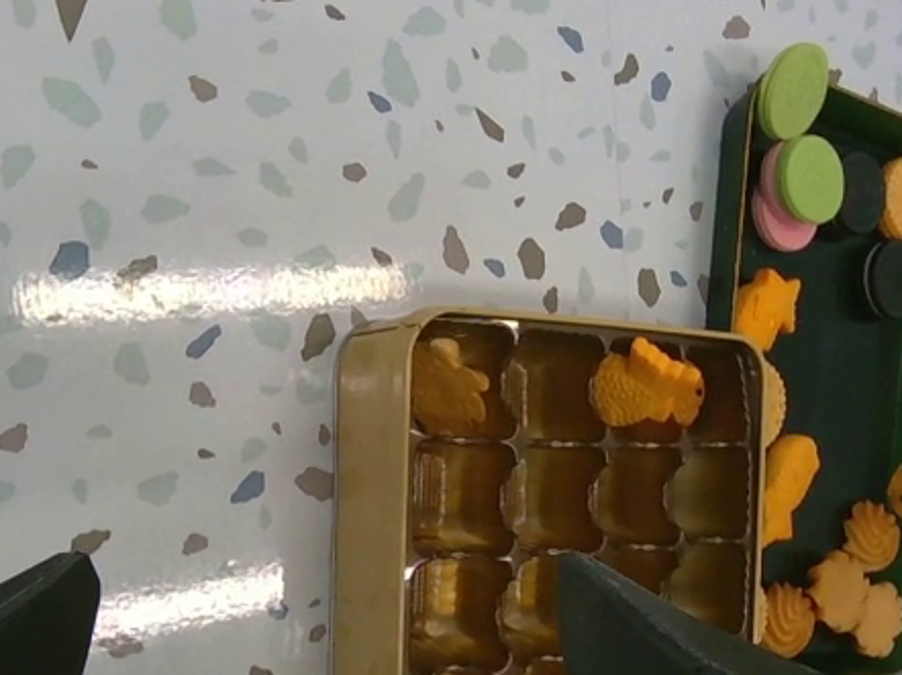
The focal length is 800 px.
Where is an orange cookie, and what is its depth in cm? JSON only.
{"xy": [872, 527], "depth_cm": 44.8}
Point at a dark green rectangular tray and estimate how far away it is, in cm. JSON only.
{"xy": [864, 378], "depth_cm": 46.1}
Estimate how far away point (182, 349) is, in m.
0.292
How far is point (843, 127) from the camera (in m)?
0.435
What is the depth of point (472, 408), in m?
0.302
